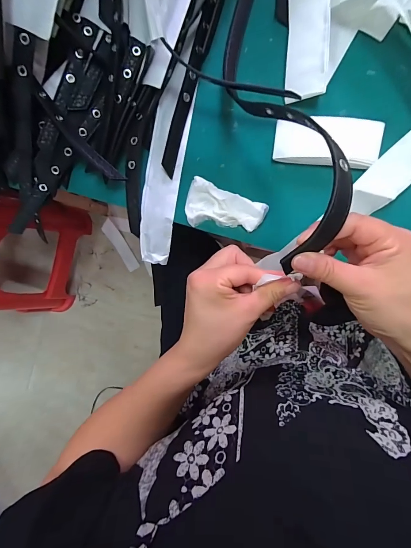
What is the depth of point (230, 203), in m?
0.38
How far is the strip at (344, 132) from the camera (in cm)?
35.8
